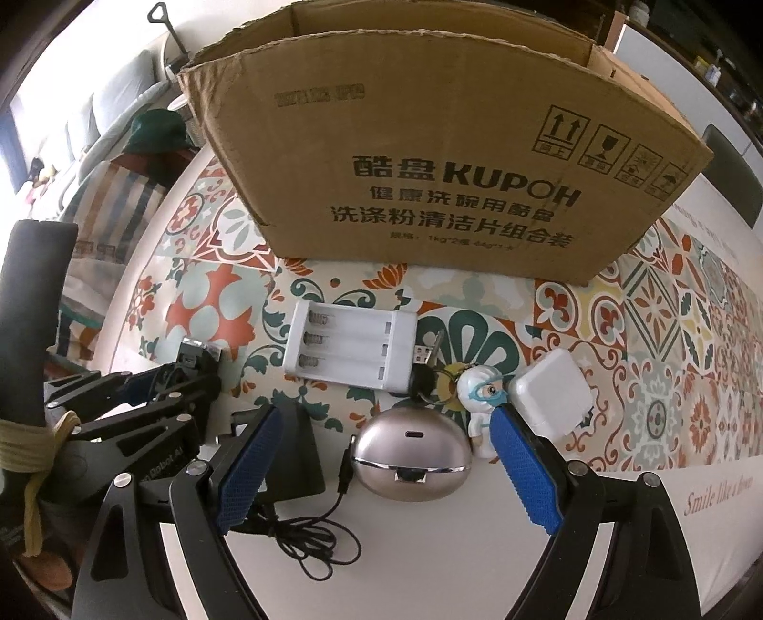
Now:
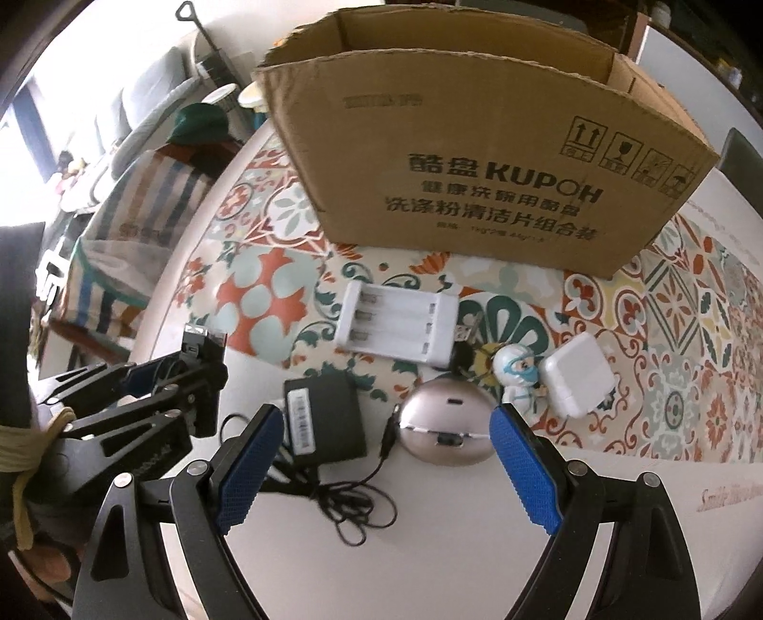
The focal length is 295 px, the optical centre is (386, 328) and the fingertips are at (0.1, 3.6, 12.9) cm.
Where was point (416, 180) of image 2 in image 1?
[363, 187]
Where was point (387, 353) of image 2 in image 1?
[340, 380]
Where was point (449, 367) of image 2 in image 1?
[408, 393]
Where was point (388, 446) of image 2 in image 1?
[346, 480]
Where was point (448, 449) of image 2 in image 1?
[409, 485]
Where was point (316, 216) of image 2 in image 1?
[259, 229]
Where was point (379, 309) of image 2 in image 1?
[331, 331]
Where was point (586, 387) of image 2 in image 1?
[562, 408]
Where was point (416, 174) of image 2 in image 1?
[362, 179]
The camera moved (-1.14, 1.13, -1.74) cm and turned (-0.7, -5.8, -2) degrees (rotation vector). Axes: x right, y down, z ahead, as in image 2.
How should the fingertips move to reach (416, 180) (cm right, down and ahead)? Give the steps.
Match in image 1: (363, 187)
Lens distortion: too large to triangulate
Estimated depth ~ 14.0 cm
Right of the camera ~ 1.6 cm
Down from the camera ~ -7.7 cm
From the fingertips = (right, down, depth) - fingertips = (1.6, -7.7, 14.0) - (0.1, 3.6, 12.9) = (1.5, -11.3, 1.1) cm
Between the fingers? no
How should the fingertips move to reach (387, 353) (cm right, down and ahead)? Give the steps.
Match in image 1: (340, 380)
Lens distortion: small
Without the rotation = (340, 380) rotated by (0.7, 5.8, 2) degrees = (369, 375)
Shift in y = 375 - 353 = 22 px
Pixels from centre = 375 - 328 = 47 px
Depth = (focal length * move down - pixels from centre * move ahead) / shift = (295 * 1.13 - 47 * (-1.74)) / 22 = (333.35 - (-81.78)) / 22 = 415.13 / 22 = 18.9 cm
Right of the camera = (x - centre x) * depth / focal length = (387 - 386) * 18.9 / 295 = 0.1 cm
Down from the camera = (y - centre y) * depth / focal length = (353 - 328) * 18.9 / 295 = 1.6 cm
From the fingertips = (right, down, depth) - fingertips = (0.1, 1.6, 18.9) - (0.1, 3.6, 12.9) = (0.0, -2.0, 6.0) cm
Between the fingers? no
